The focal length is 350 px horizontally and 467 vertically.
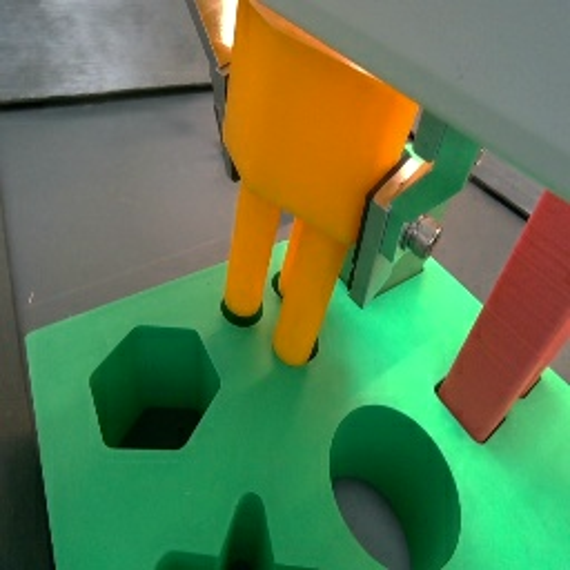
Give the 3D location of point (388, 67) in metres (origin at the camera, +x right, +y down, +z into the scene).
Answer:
(0.021, -0.031, 0.066)

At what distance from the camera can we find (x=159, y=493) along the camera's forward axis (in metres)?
0.122

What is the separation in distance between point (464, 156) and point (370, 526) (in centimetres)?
14.0

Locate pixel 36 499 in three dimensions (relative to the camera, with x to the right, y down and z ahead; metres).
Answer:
(-0.104, 0.069, 0.149)

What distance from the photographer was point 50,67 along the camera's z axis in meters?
0.393

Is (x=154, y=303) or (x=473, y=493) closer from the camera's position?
(x=473, y=493)

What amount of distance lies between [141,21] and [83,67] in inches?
3.66

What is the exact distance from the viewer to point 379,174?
4.47 inches

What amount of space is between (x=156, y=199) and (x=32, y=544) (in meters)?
0.229

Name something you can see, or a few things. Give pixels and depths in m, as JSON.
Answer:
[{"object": "board", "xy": [134, 479], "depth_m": 0.123}, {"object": "orange-yellow pronged block", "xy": [301, 168], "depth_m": 0.114}]

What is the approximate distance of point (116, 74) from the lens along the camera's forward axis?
42.9 cm

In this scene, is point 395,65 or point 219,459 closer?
point 395,65

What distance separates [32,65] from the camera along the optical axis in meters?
0.385

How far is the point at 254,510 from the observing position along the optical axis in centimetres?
12.9

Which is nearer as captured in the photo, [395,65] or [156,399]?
[395,65]

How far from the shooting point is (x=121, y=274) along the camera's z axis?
25.4cm

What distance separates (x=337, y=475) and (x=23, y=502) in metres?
0.144

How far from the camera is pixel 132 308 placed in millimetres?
170
